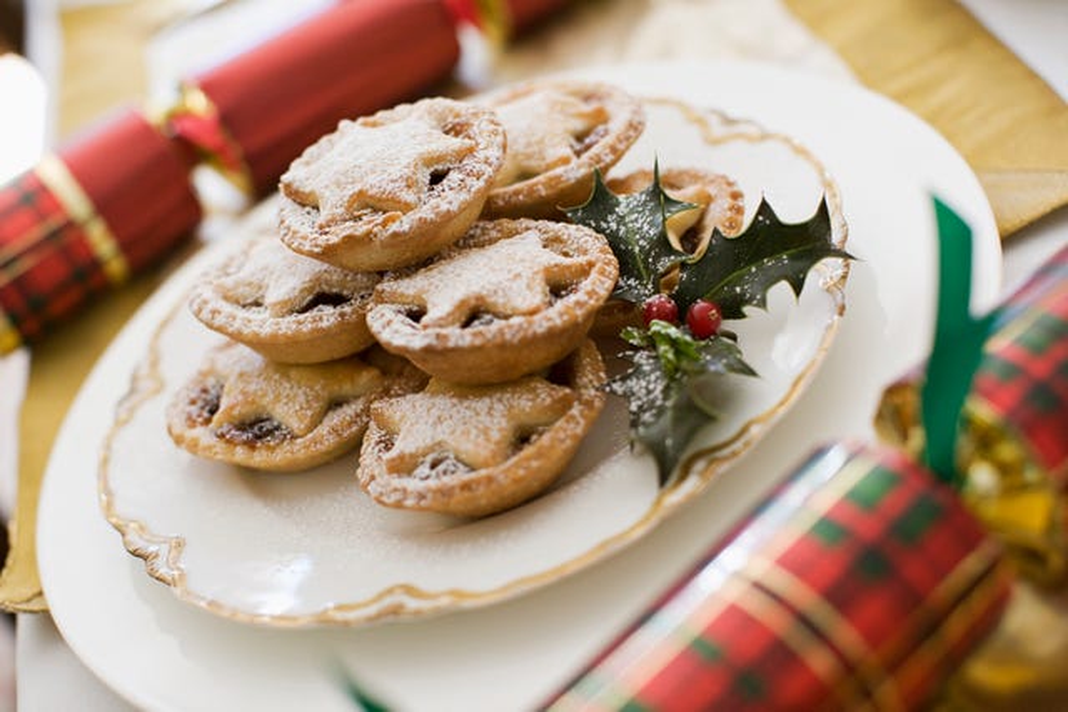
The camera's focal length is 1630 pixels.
wondering how long the oval serving platter at (429, 552) is
[cm] Say it as you would aloud.

twenty-three centimetres

How wide do my fingers need to spread to hold the green holly sprig at (696, 297), in cm? Say it as you would aloud.

nine centimetres

Give the depth of the green holly sprig at (696, 297) relative to the camera. [cm] Say it as you would aloud.

forty-nine centimetres

Could you tell me the width of the stack of mince pies at (421, 300), in cm? Say it as you would aloud.

seventeen centimetres

Find the depth of the stack of mince pies at (421, 300). [cm] Say it as you would aloud.

forty-nine centimetres

